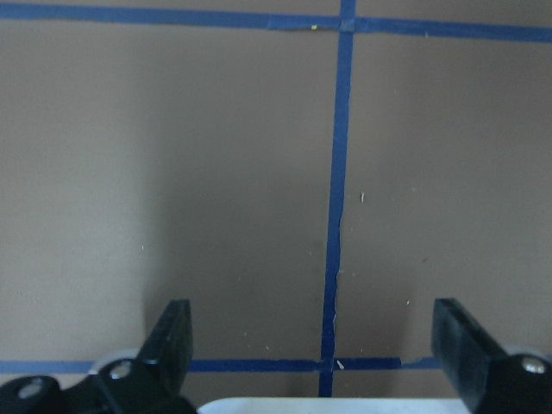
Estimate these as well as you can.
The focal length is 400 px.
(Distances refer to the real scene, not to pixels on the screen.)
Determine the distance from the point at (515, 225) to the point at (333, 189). Around 13.4 cm.
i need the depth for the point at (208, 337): Around 28.5 cm.
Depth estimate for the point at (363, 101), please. Around 26.7 cm.
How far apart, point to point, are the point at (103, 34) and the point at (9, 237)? Around 14.7 cm.
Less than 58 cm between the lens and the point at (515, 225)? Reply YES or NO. YES.
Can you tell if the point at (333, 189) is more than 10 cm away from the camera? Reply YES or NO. YES.
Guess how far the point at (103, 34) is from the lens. Around 25.1 cm.
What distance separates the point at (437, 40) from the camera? Around 26.5 cm.
